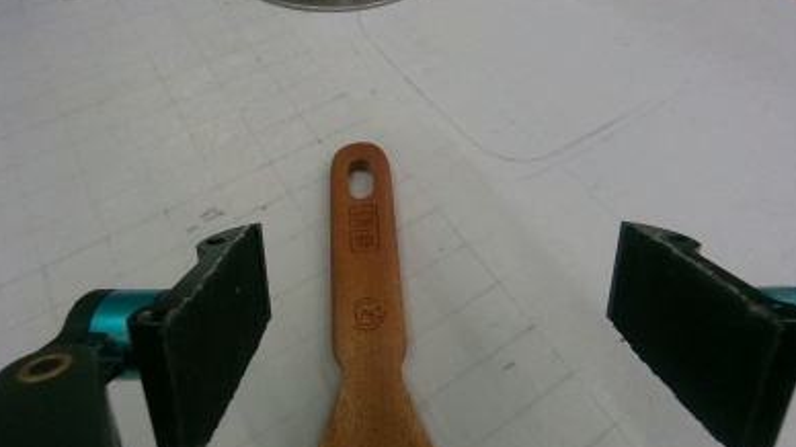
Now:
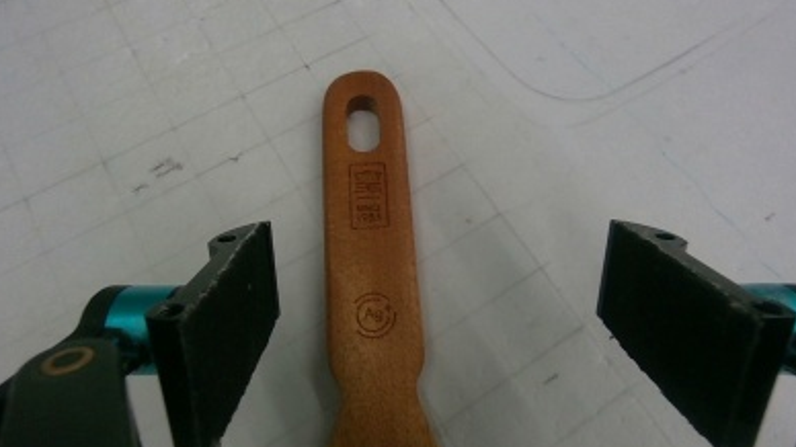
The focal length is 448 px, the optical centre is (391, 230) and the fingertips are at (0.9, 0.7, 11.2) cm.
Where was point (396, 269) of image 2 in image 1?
[385, 280]
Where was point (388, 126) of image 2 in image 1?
[379, 180]
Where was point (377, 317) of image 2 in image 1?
[370, 315]
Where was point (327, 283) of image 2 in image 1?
[332, 293]
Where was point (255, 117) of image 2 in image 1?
[279, 178]
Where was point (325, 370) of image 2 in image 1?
[329, 357]
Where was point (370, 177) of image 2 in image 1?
[365, 215]
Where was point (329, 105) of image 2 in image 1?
[335, 166]
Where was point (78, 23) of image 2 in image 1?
[152, 115]
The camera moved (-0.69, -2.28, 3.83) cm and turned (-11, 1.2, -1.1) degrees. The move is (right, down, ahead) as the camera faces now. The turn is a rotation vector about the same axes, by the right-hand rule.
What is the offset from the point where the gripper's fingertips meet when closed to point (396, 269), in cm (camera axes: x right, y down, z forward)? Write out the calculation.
In image 1: (385, 280)
Lens distortion: small
Without the rotation = (385, 280) rotated by (11, -1.2, 1.1) degrees = (375, 193)
Shift in y = 193 - 269 = -76 px
Pixels from centre = 193 - 230 = -37 px
Depth = (focal length * move down - pixels from centre * move ahead) / shift = (448 * (-2.28) - (-37) * 3.83) / (-76) = (-1021.44 - (-141.71)) / (-76) = -879.73 / (-76) = 11.6 cm
Right of the camera = (x - centre x) * depth / focal length = (396 - 391) * 11.6 / 448 = 0.1 cm
Down from the camera = (y - centre y) * depth / focal length = (269 - 230) * 11.6 / 448 = 1.0 cm
Offset = (right, down, depth) - fingertips = (0.1, 1.0, 11.6) - (0.9, 0.7, 11.2) = (-0.8, 0.3, 0.4) cm
Between the fingers? yes
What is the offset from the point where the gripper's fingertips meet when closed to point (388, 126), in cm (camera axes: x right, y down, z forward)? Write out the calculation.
In image 1: (379, 180)
Lens distortion: small
Without the rotation = (379, 180) rotated by (11, -1.2, 1.1) degrees = (371, 89)
Shift in y = 89 - 126 = -37 px
Pixels from centre = 89 - 230 = -141 px
Depth = (focal length * move down - pixels from centre * move ahead) / shift = (448 * (-2.28) - (-141) * 3.83) / (-37) = (-1021.44 - (-540.03)) / (-37) = -481.41 / (-37) = 13.0 cm
Right of the camera = (x - centre x) * depth / focal length = (388 - 391) * 13.0 / 448 = -0.1 cm
Down from the camera = (y - centre y) * depth / focal length = (126 - 230) * 13.0 / 448 = -3.0 cm
Offset = (right, down, depth) - fingertips = (-0.1, -3.0, 13.0) - (0.9, 0.7, 11.2) = (-1.0, -3.7, 1.8) cm
Between the fingers? no
